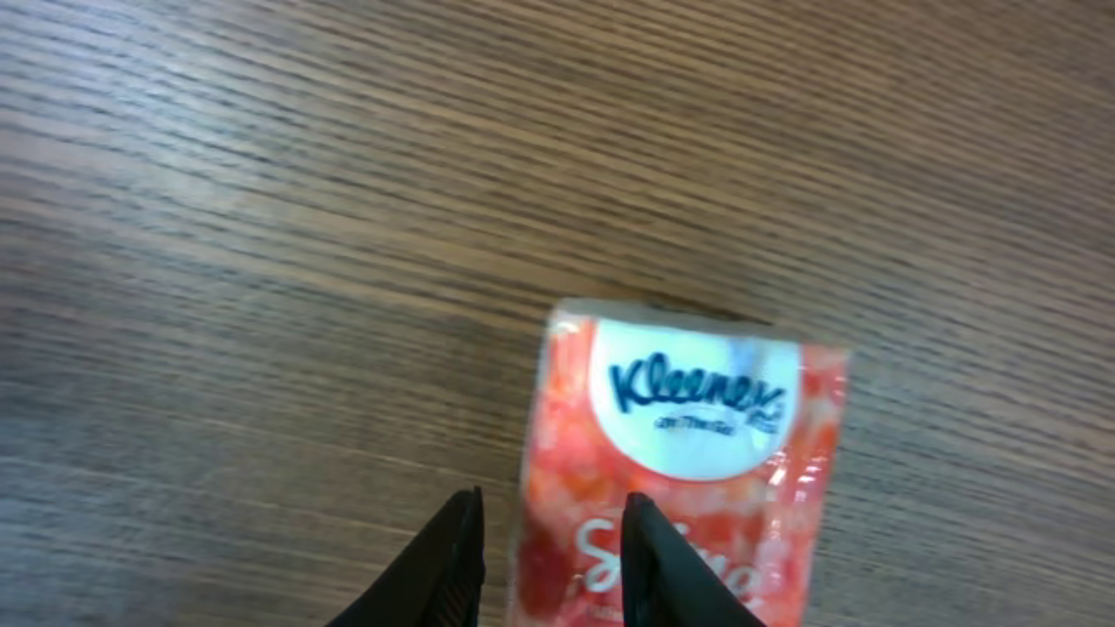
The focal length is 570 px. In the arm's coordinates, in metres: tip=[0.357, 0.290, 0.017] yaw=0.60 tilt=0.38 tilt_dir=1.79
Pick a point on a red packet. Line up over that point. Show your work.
Red packet: at (687, 415)
Going straight down, the gripper lands at: (533, 465)
Error right in the picture ~ 0.022 m
Error up in the picture ~ 0.018 m
Picture right, in the arm's axes = (cos(yaw), sin(yaw)) = (cos(0.60), sin(0.60)) = (0.825, 0.565)
Picture up, in the arm's axes = (-sin(yaw), cos(yaw)) = (-0.565, 0.825)
Move = error right * picture right + error up * picture up = 0.022 * (0.825, 0.565) + 0.018 * (-0.565, 0.825) = (0.008, 0.027) m
New position = tip + move = (0.357, 0.290) + (0.008, 0.027) = (0.365, 0.317) m
Length of the move = sqrt(0.008**2 + 0.027**2) = 0.028 m
Lined up already (within 0.02 m)? 0.028 >= 0.02, so no
